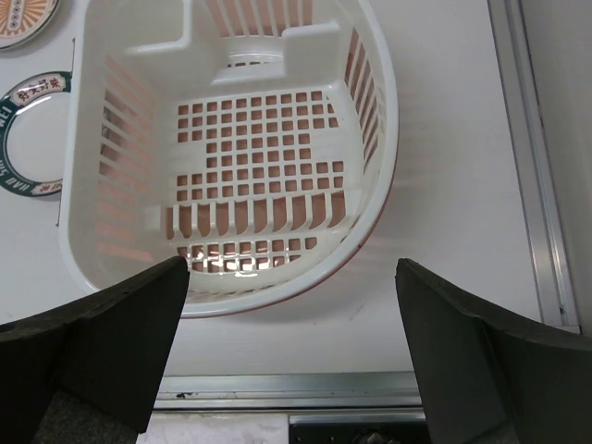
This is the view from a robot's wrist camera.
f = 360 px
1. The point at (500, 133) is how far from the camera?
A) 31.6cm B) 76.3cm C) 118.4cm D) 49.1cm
D
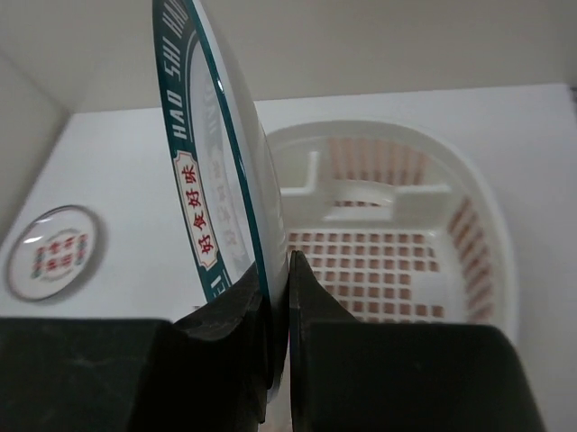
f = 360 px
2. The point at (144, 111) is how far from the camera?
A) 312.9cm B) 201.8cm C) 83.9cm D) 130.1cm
C
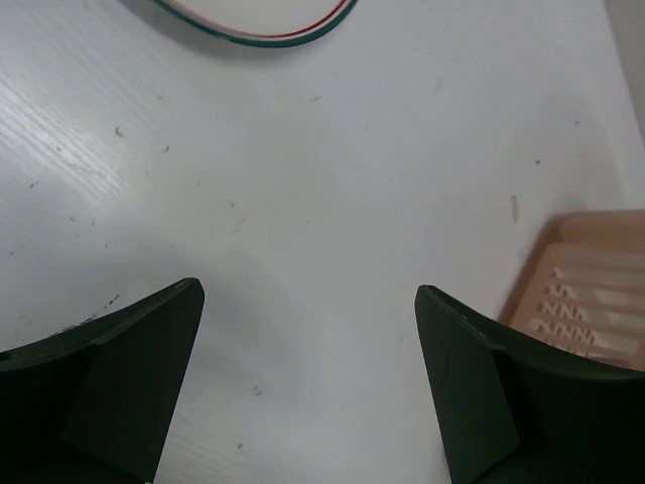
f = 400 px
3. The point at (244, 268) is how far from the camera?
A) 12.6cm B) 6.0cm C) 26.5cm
C
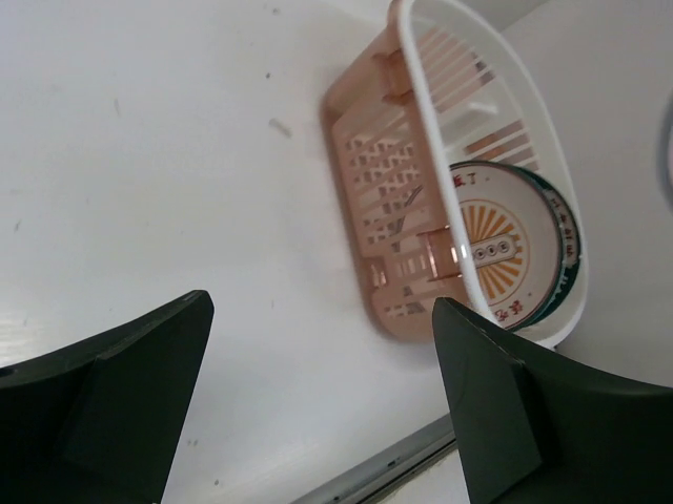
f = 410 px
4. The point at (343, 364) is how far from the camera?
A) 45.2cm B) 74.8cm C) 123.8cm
A
